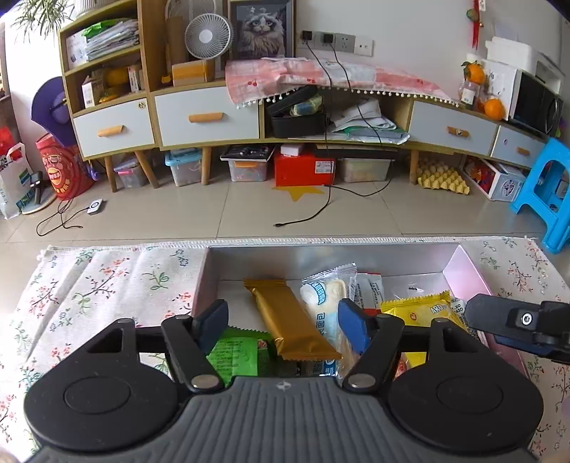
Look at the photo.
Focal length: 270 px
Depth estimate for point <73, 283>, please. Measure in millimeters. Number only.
226
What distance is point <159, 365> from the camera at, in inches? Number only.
6.9
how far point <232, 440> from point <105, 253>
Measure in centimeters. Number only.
29.7
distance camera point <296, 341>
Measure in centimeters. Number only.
15.6
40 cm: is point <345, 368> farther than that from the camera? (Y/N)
N.
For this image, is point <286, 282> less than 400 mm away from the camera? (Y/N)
Y.
